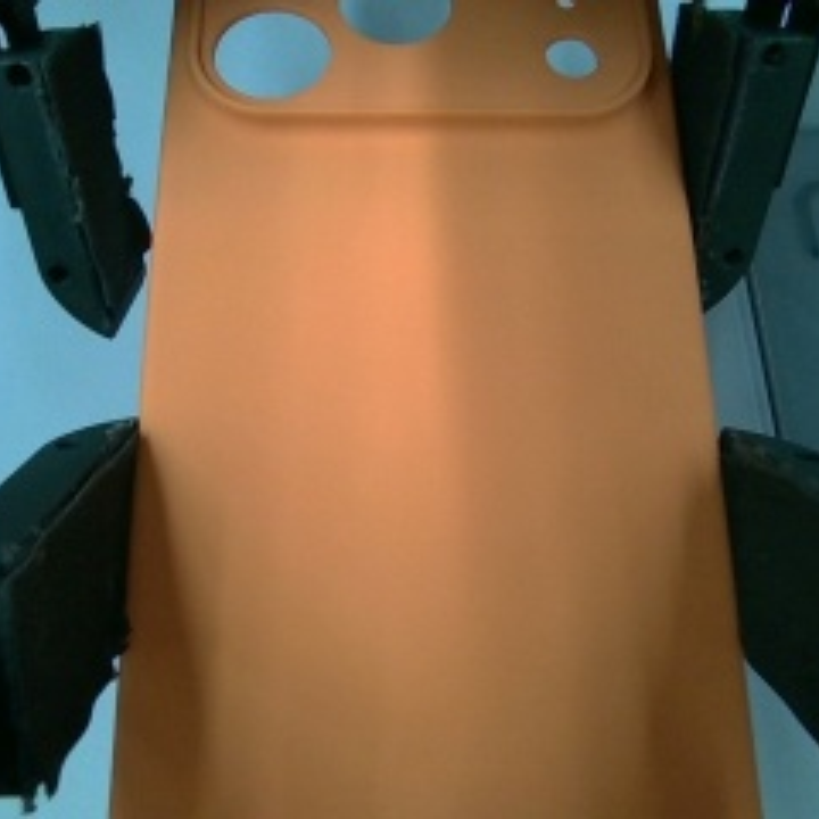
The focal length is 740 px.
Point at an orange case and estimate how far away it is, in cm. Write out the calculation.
Pixel: (435, 639)
Edge pixels: (145, 409), (711, 409)
Size in the image = 711 − 145 = 566 px
True size ≈ 6.4 cm
Depth = focal length × true size ÷ size in the image = 740 × 6.4 ÷ 566 = 8.4 cm
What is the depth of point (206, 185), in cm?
9.0
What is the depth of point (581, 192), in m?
0.090
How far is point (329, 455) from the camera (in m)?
0.082
